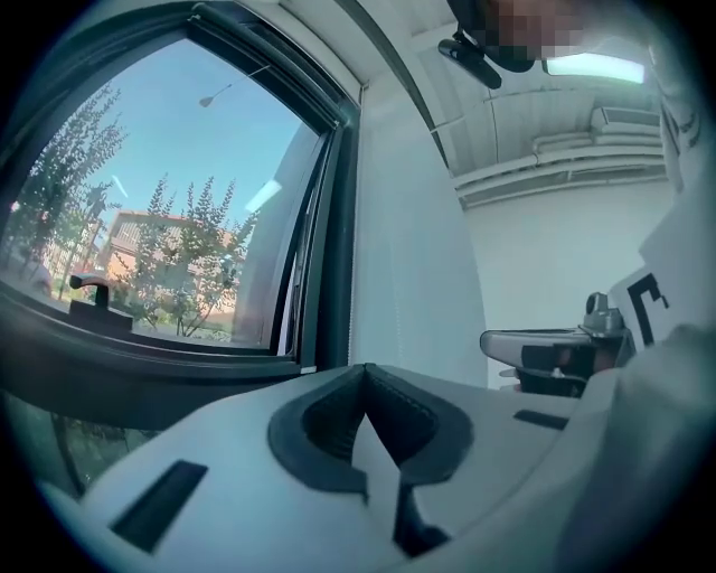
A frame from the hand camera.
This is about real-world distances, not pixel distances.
range the spot at pixel 404,166 to the spot at pixel 407,236 = 19.4 centimeters.
the spot at pixel 407,236 distance to camera = 29.1 centimeters.
the spot at pixel 368,369 distance from lens = 9.7 centimeters.
